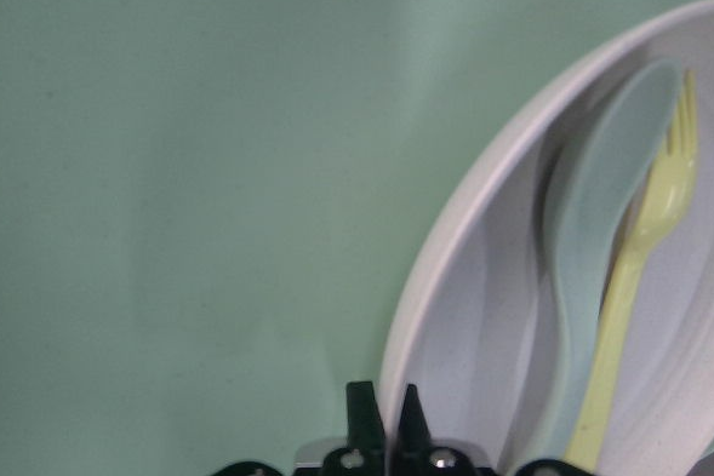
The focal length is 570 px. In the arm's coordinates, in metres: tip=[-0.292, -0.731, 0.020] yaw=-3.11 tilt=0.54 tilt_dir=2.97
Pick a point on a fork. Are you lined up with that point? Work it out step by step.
Fork: at (623, 297)
Spot straight below the gripper: (344, 386)
Error right in the image ≈ 0.116 m
Error up in the image ≈ 0.011 m
Image right, in the arm's axes = (cos(yaw), sin(yaw)) = (cos(-3.11), sin(-3.11)) = (-1.000, -0.032)
Image up, in the arm's axes = (-sin(yaw), cos(yaw)) = (0.032, -1.000)
Move = error right × image right + error up × image up = 0.116 × (-1.000, -0.032) + 0.011 × (0.032, -1.000) = (-0.116, -0.015) m
Goal = tip + move = (-0.292, -0.731) + (-0.116, -0.015) = (-0.408, -0.746) m
Length of the move = √((-0.116)² + (-0.015)²) = 0.117 m
Lined up (within 0.02 m)? 0.117 ≥ 0.02, so no
